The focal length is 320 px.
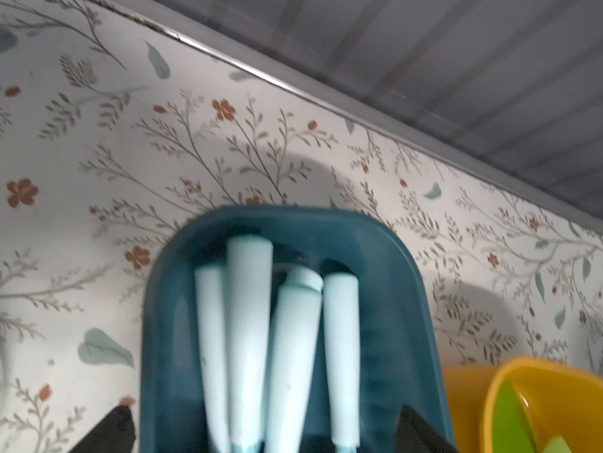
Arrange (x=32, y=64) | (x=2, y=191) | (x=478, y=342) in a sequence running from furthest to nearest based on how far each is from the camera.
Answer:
1. (x=478, y=342)
2. (x=32, y=64)
3. (x=2, y=191)

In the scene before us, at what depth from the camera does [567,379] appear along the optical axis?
268mm

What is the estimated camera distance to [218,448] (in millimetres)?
169

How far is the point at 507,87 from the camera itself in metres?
0.328

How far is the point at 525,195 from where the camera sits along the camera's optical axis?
442 mm

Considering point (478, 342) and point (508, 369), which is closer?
point (508, 369)

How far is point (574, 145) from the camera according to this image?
1.282 feet

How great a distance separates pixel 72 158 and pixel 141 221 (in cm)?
5.6

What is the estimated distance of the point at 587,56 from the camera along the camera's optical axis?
294 millimetres

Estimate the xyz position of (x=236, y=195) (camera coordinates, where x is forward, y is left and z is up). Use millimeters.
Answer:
(235, 49, 21)

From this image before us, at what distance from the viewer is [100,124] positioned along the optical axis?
0.658ft

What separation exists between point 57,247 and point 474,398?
0.908 ft

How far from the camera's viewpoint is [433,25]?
0.913ft

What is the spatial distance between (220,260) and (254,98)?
0.139 m

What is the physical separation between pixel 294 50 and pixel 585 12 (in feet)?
0.701

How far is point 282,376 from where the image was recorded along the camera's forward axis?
0.573 ft

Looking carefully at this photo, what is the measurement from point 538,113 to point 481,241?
0.129m

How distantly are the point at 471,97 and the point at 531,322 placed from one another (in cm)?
22.0

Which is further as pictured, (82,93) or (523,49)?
(523,49)

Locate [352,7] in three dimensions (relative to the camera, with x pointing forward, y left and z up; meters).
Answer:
(0.269, -0.038, 0.162)

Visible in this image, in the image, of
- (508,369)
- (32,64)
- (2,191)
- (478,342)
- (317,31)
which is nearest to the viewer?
(2,191)

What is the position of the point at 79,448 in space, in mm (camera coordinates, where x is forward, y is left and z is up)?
(67, 52, -49)

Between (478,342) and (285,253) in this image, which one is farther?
(478,342)
